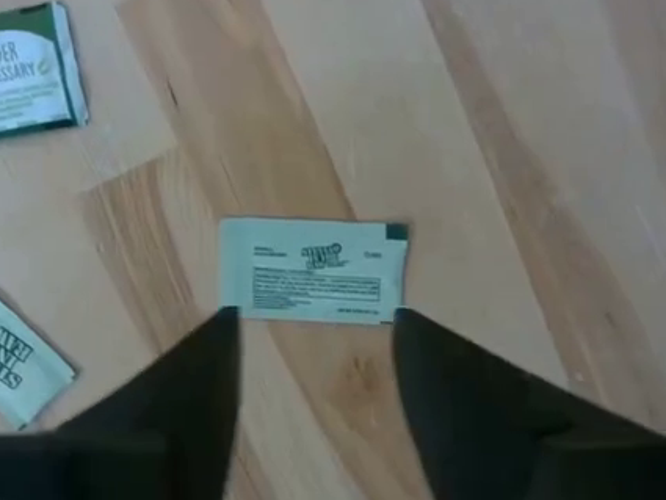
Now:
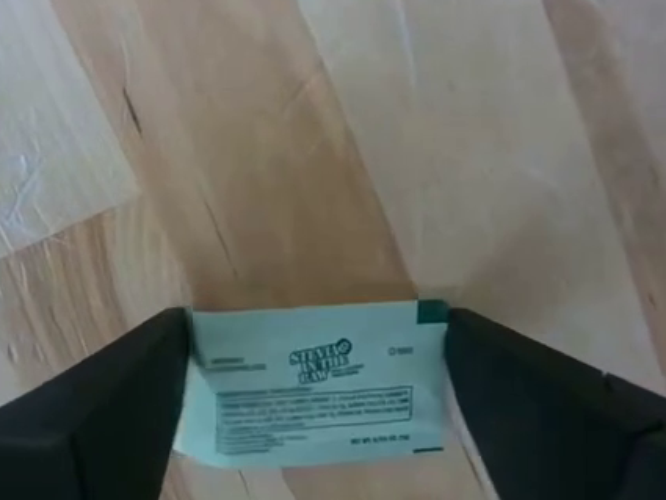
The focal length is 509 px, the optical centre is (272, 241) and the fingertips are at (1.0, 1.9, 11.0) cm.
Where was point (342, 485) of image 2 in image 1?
[308, 339]
